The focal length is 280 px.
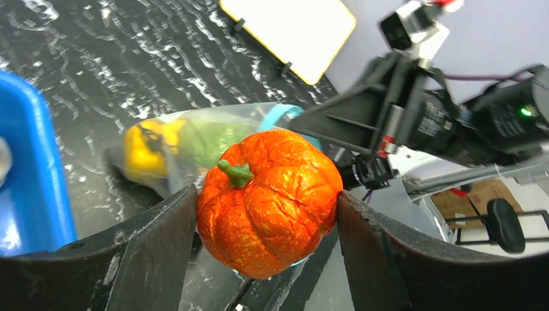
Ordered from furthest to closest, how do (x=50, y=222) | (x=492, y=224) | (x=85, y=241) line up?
(x=492, y=224), (x=50, y=222), (x=85, y=241)

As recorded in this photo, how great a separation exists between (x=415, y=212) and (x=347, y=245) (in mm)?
899

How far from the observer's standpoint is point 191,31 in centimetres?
56.8

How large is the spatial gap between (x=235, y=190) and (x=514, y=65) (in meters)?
0.772

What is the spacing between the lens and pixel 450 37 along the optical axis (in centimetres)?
64.7

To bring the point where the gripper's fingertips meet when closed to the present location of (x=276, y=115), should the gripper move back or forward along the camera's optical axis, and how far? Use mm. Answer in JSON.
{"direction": "forward", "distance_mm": 110}

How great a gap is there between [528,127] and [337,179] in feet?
0.629

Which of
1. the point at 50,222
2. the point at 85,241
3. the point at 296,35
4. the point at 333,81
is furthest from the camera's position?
the point at 333,81

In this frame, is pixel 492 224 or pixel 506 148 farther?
pixel 492 224

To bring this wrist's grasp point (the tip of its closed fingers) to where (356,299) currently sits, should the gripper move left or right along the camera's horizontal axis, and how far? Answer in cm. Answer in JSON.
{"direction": "right", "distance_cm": 3.6}

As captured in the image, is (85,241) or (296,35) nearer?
(85,241)

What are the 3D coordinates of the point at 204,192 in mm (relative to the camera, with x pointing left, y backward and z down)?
(32, -137, 17)

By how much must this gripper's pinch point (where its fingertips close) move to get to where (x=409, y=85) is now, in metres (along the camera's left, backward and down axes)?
(-0.132, -0.110, -0.087)

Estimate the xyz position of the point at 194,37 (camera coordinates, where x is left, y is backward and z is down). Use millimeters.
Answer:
(153, -568, -246)

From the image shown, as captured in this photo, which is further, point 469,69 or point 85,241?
point 469,69

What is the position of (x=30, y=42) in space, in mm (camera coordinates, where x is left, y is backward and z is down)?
(333, -385, -161)

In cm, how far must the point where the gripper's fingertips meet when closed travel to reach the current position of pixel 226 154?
2.9

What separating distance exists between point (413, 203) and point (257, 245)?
3.030 feet

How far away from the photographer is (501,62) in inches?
24.55

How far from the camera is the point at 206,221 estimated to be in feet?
0.422

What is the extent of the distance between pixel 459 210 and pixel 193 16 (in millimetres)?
2774

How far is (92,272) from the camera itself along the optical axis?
61mm

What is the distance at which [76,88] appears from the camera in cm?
40.2

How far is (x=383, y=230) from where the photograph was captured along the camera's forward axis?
0.087 meters

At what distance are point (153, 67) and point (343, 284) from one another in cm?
57.4

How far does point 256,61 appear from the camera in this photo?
0.656 m

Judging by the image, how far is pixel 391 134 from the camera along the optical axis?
255 millimetres
